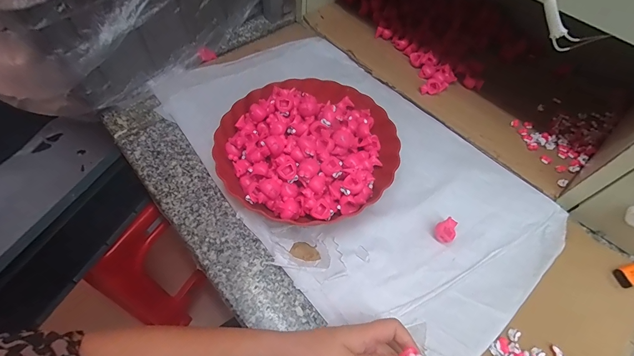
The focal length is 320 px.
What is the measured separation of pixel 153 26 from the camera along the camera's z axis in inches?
18.72

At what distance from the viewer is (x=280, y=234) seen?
1.304ft

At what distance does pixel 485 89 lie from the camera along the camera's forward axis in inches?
21.66

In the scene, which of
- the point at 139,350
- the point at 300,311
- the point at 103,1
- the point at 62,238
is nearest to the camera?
the point at 139,350

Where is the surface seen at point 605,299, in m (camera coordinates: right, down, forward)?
(0.344, 0.144, 0.378)

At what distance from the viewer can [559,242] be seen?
399mm

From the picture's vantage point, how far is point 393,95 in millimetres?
541

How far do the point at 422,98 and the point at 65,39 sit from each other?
1.688 feet

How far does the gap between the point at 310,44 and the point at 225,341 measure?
0.514 m

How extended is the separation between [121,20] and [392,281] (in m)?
0.491

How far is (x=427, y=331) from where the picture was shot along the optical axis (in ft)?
1.122

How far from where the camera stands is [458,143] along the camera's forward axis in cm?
48.8

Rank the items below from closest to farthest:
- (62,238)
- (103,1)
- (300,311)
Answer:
(300,311) → (103,1) → (62,238)

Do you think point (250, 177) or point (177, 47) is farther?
point (177, 47)

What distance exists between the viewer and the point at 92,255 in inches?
24.13

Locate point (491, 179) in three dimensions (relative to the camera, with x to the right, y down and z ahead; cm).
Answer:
(24.9, 0.2, 45.4)

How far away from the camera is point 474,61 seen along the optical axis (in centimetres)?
58.3

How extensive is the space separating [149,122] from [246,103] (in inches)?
6.47

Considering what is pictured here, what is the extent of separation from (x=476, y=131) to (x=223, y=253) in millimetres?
418

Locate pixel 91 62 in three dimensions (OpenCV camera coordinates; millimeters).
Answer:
(-307, -157, 433)

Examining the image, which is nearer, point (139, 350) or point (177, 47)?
point (139, 350)

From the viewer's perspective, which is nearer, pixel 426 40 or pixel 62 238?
pixel 62 238

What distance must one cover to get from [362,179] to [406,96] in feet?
0.764
